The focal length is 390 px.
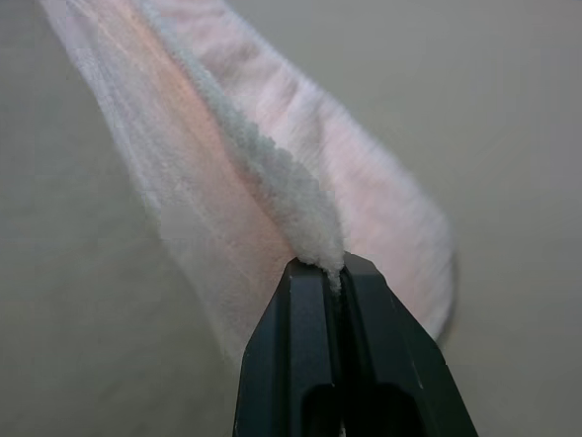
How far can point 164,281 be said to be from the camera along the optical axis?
0.16m

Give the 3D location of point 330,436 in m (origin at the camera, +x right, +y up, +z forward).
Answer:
(0.006, -0.036, 0.063)

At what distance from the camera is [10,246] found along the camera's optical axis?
166 millimetres

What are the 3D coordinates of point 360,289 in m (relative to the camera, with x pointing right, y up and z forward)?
(0.013, -0.013, 0.074)

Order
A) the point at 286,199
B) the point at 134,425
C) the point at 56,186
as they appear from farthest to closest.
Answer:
the point at 56,186 → the point at 134,425 → the point at 286,199

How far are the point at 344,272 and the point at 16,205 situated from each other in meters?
0.17

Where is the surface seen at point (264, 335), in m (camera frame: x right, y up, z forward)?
(-0.005, -0.020, 0.067)

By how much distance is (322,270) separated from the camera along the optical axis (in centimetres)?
8.1

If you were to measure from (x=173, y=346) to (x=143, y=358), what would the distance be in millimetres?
12

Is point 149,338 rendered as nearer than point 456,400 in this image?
No

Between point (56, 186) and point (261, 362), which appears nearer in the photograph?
point (261, 362)

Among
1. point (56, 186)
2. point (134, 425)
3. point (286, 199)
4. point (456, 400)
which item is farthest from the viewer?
point (56, 186)

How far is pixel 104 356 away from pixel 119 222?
0.204 feet

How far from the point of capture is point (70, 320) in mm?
150

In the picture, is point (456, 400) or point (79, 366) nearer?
point (456, 400)

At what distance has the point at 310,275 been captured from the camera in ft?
0.25

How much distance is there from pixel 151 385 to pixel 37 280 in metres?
0.07

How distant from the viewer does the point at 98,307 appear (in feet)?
0.51

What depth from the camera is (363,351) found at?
63mm

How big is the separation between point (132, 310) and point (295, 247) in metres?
0.10

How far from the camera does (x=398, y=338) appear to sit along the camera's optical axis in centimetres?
6.6

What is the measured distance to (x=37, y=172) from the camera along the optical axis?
195mm

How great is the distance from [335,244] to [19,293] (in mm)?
140
